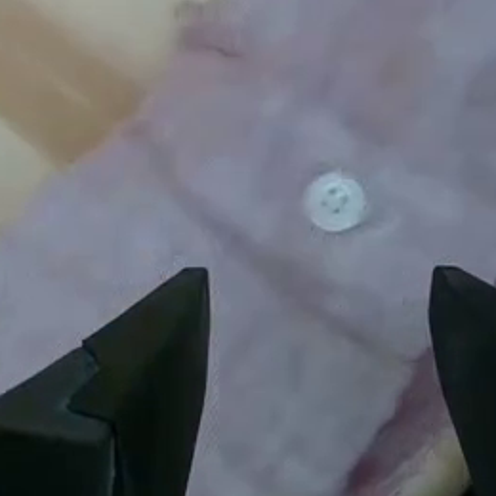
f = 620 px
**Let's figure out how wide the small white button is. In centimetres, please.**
about 2.2 centimetres

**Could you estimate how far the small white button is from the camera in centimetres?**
about 20.8 centimetres

